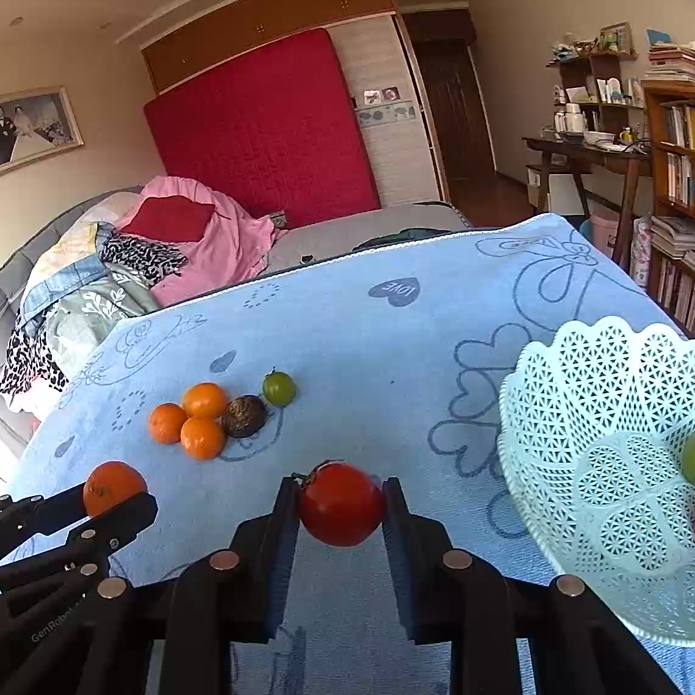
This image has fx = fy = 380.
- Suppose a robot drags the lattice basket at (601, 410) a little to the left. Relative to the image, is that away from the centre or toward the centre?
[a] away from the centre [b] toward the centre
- b
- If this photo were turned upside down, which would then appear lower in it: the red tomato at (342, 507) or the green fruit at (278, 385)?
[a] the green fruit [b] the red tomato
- a
